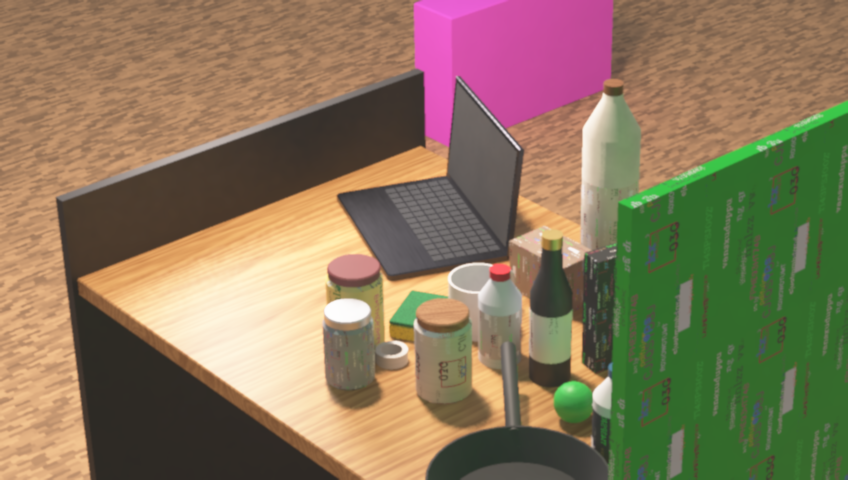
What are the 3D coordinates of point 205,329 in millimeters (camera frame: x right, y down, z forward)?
(-328, 134, 2873)

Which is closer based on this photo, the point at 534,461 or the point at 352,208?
the point at 534,461

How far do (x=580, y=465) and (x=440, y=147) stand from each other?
250.5cm

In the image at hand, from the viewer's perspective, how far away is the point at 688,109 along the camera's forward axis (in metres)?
5.13

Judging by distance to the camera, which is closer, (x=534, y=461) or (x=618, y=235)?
(x=618, y=235)

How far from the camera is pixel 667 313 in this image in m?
2.03

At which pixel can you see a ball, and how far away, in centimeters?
(573, 402), 260.4 centimeters

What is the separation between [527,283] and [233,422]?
0.70 meters

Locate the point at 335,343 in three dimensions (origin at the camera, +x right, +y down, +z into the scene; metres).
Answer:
(-0.124, 0.145, 2.680)

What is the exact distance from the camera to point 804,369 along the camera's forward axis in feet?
7.38

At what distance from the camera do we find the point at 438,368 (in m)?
2.65

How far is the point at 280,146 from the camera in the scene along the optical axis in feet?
10.48

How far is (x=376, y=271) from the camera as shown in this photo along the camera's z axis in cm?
274.6

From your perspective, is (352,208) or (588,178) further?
(352,208)

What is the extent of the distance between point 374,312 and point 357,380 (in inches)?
4.39

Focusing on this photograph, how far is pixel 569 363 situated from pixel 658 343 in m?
0.69

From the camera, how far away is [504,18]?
16.044ft

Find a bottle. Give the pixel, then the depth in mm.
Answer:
(550, 316), 2661 mm

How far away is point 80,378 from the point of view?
3106mm
